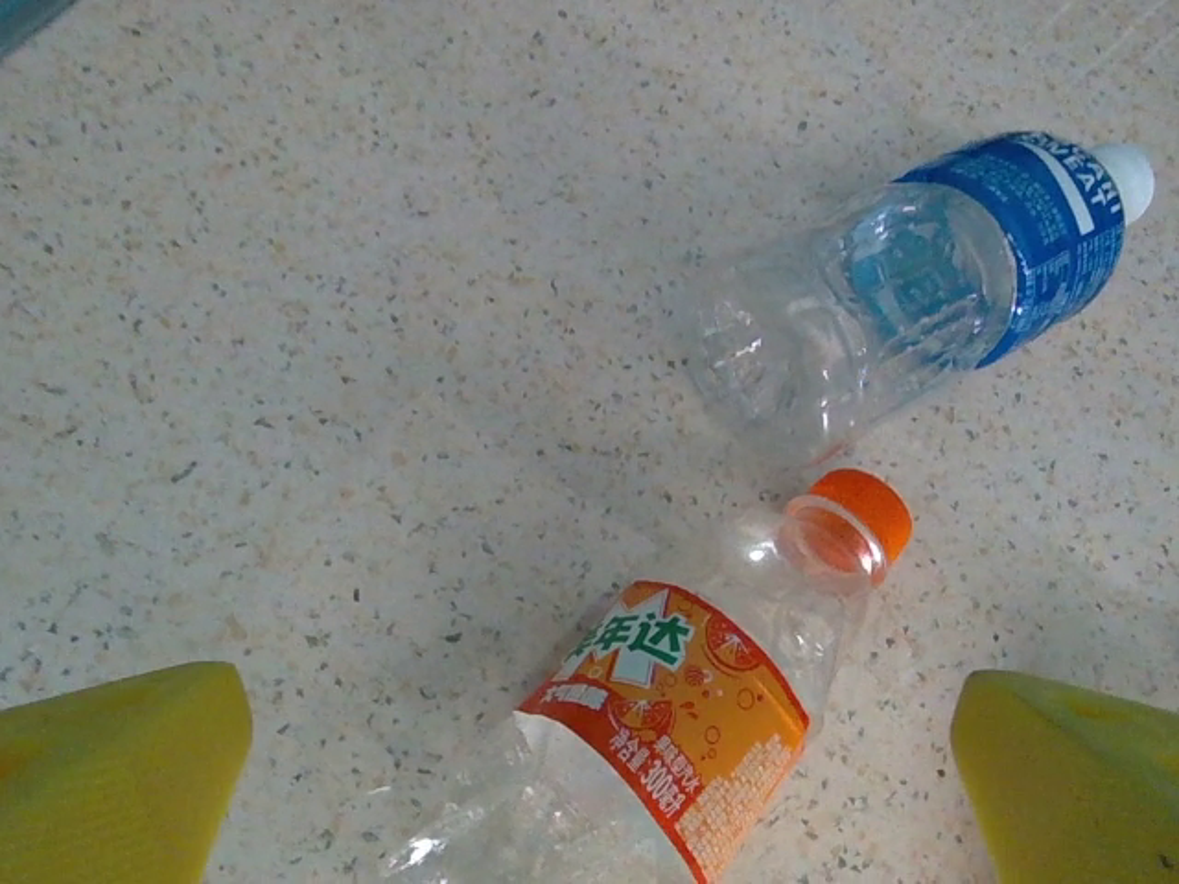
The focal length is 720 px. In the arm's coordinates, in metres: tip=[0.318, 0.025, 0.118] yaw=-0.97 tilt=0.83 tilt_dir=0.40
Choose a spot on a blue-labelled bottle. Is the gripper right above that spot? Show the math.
Blue-labelled bottle: pixel (820, 330)
Going straight down, the gripper lands at: (538, 697)
Gap right in the image: about 0.062 m
Gap up in the image: about 0.084 m
Image right, in the arm's axes = (cos(yaw), sin(yaw)) = (cos(-0.97), sin(-0.97)) = (0.565, -0.825)
Image up, in the arm's axes = (-sin(yaw), cos(yaw)) = (0.825, 0.565)
Move = gap right * image right + gap up * image up = 0.062 * (0.565, -0.825) + 0.084 * (0.825, 0.565) = (0.104, -0.004) m
Target = tip + move = (0.318, 0.025) + (0.104, -0.004) = (0.422, 0.021) m
Distance to move = sqrt(0.104^2 + (-0.004)^2) = 0.104 m
Lined up (within 0.02 m)? 0.104 >= 0.02, so no
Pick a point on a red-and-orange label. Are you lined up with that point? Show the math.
Red-and-orange label: pixel (673, 695)
Going straight down, the gripper lands at: (538, 697)
Gap right in the image: about 0.025 m
Gap up in the image: about 0.001 m
Image right, in the arm's axes = (cos(yaw), sin(yaw)) = (cos(-0.97), sin(-0.97)) = (0.565, -0.825)
Image up, in the arm's axes = (-sin(yaw), cos(yaw)) = (0.825, 0.565)
Move = gap right * image right + gap up * image up = 0.025 * (0.565, -0.825) + 0.001 * (0.825, 0.565) = (0.015, -0.020) m
Target = tip + move = (0.318, 0.025) + (0.015, -0.020) = (0.333, 0.005) m
Distance to move = sqrt(0.015^2 + (-0.020)^2) = 0.025 m
Lined up (within 0.02 m)? 0.025 >= 0.02, so no
